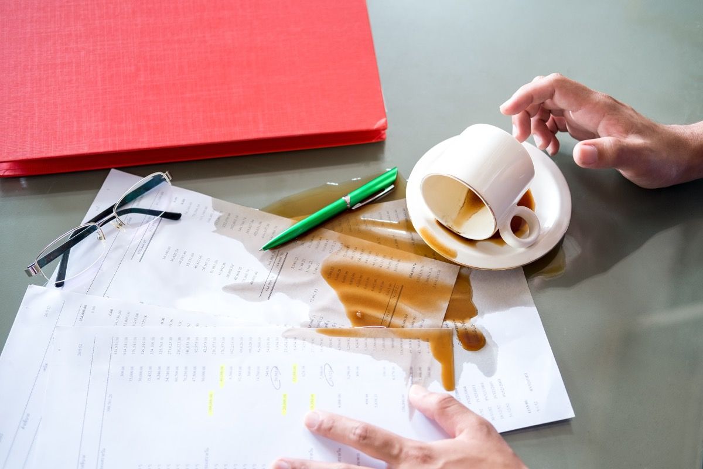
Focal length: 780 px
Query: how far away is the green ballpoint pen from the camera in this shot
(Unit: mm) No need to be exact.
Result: 671 millimeters
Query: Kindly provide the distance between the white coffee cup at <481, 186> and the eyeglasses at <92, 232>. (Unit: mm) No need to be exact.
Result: 325 millimeters
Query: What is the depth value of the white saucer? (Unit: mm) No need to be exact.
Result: 647 millimeters
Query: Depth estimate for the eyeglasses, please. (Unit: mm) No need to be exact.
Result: 660 millimeters
